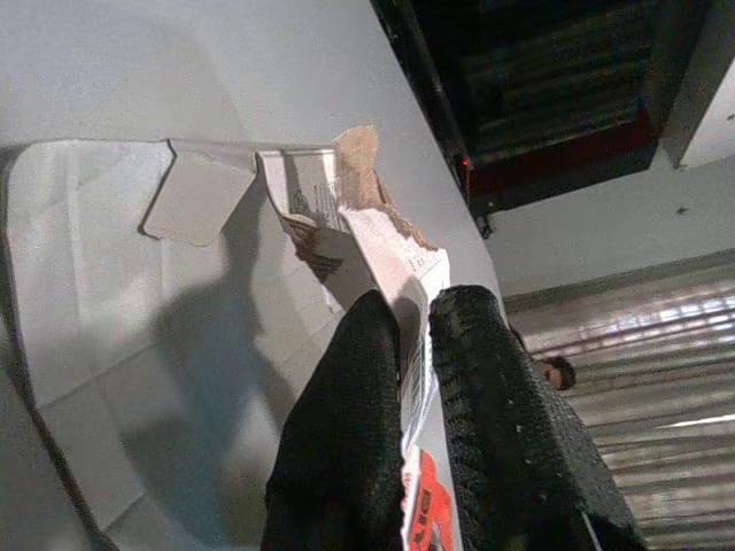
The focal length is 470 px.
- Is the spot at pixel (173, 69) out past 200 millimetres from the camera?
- no
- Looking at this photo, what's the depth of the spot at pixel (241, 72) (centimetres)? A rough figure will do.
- Approximately 18 centimetres.
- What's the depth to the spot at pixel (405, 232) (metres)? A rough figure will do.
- The spot at pixel (405, 232) sits about 0.11 metres away.
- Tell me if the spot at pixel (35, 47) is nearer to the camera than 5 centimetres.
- no
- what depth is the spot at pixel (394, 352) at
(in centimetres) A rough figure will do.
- 8 centimetres.
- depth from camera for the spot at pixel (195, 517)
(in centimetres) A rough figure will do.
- Approximately 10 centimetres.
